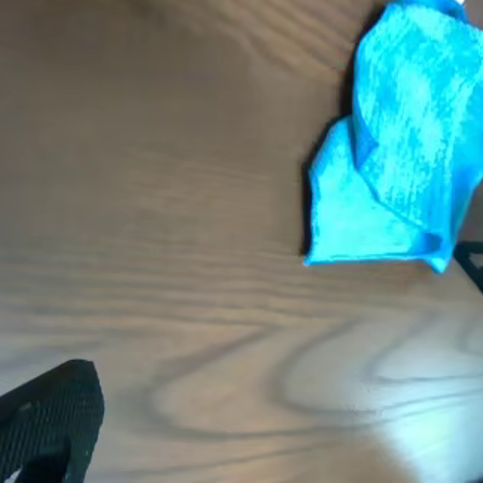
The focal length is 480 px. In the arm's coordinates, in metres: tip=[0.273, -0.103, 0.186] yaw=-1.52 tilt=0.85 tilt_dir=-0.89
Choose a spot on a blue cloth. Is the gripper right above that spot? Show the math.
Blue cloth: at (403, 158)
Going straight down, the gripper lands at: (47, 282)
Error right in the image ≈ 0.254 m
Error up in the image ≈ 0.083 m
Image right, in the arm's axes = (cos(yaw), sin(yaw)) = (cos(-1.52), sin(-1.52)) = (0.051, -0.999)
Image up, in the arm's axes = (-sin(yaw), cos(yaw)) = (0.999, 0.051)
Move = error right * image right + error up * image up = 0.254 * (0.051, -0.999) + 0.083 * (0.999, 0.051) = (0.096, -0.250) m
New position = tip + move = (0.273, -0.103) + (0.096, -0.250) = (0.369, -0.353) m
Distance to move = sqrt(0.096^2 + (-0.250)^2) = 0.268 m
Lined up (within 0.02 m)? 0.268 >= 0.02, so no
